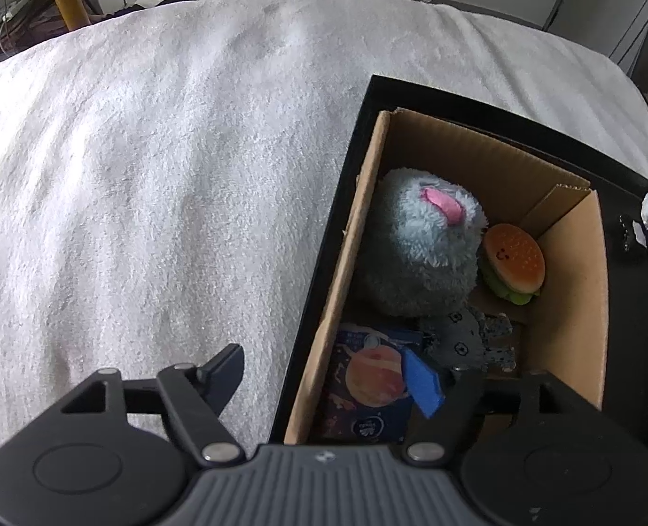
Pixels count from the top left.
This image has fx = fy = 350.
<question>For this image, determine the depth of point [199, 331]. Use cm. Just the number.</question>
<answer>22.3</answer>
<question>Distance from camera to point [189, 246]: does it exceed 50 centimetres?</question>
<answer>No.</answer>
<question>What depth would a depth sensor at the camera report for point [253, 221]? Use cm. Just the number.</question>
<answer>25.7</answer>
<question>I need to know which is nearer the camera, point [553, 335] or point [459, 395].</question>
<answer>point [459, 395]</answer>
<question>So how far is point [91, 135] from point [69, 234]? Use cm. Just the number.</question>
<answer>12.1</answer>
<question>For this photo, is point [91, 135] or point [69, 234] closer to the camera?</question>
<answer>point [69, 234]</answer>
<question>Find the distance between point [253, 221] and point [199, 331]. Use cm. Just the number.</question>
<answer>9.0</answer>
